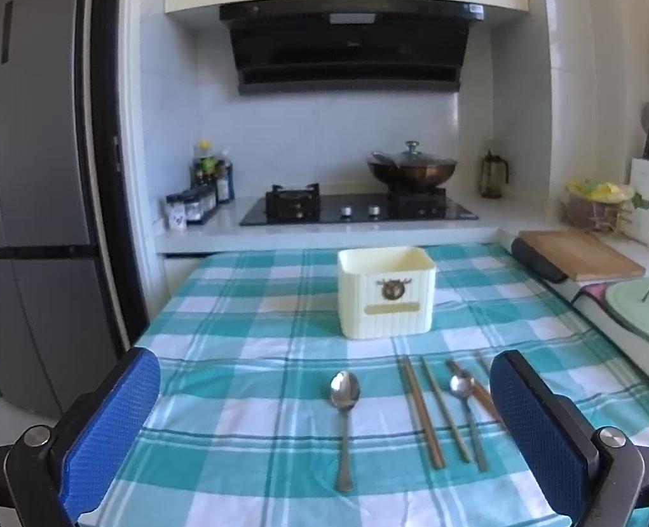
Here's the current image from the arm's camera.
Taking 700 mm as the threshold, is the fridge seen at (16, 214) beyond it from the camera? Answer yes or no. Yes.
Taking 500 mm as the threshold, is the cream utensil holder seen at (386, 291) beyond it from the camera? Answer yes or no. Yes.
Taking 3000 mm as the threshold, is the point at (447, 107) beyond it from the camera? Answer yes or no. No.
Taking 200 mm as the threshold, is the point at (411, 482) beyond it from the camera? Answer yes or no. Yes.
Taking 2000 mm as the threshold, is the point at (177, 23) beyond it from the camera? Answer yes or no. No.
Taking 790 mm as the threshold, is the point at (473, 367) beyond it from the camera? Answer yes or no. No.
